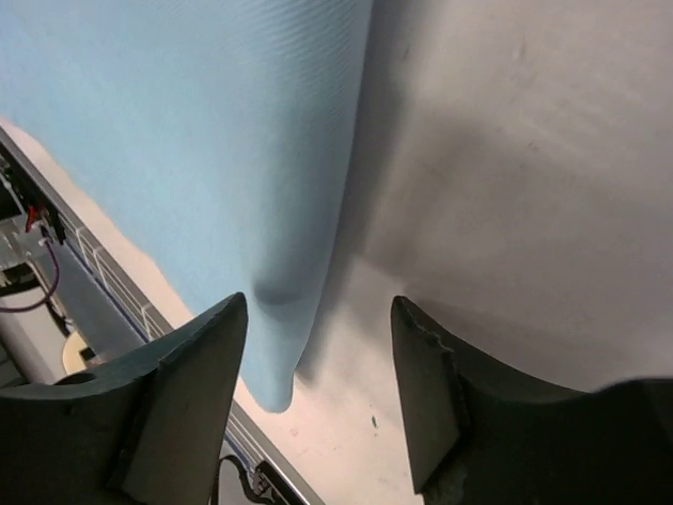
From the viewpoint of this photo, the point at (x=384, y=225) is 142 millimeters away.
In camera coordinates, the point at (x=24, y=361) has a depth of 2335 millimeters.
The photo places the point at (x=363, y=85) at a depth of 122 millimeters.
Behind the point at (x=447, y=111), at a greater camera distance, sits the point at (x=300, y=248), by 47 millimeters.
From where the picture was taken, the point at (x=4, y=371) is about 2229 millimeters away.
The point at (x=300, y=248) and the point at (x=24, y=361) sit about 2870 millimeters from each other.
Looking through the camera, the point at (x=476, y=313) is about 131 millimeters away.
